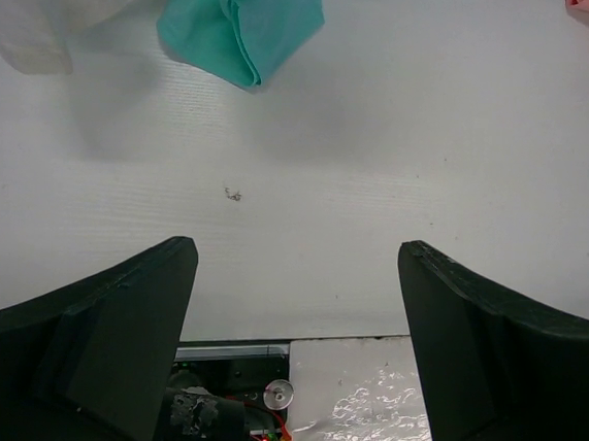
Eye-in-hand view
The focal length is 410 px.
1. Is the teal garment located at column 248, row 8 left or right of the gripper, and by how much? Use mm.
left: 46 millimetres
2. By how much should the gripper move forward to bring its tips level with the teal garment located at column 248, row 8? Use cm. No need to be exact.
approx. 24 centimetres
